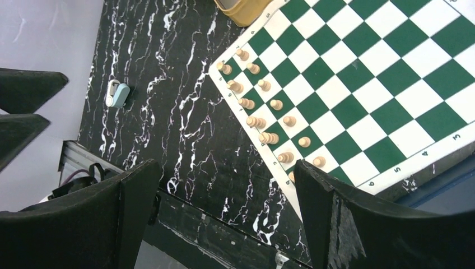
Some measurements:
1. From the wrist camera, does the green-and-white checked board at pixel <365, 61> show up left or right of the gripper? Reply in plain English.
Should be right.
2. From the wrist camera, does the pawn at pixel <252, 67> show up left or right of the gripper? Reply in plain English.
Should be right.
3. What's the approach-axis offset to the pawn at pixel <252, 67> from the fingertips? Reply in plain English.
Looks like 0.260 m.
4. Advance the TCP 0.1 m along its approach direction: would it remain short of the green-and-white checked board at pixel <365, 61>? Reply YES or NO.
YES
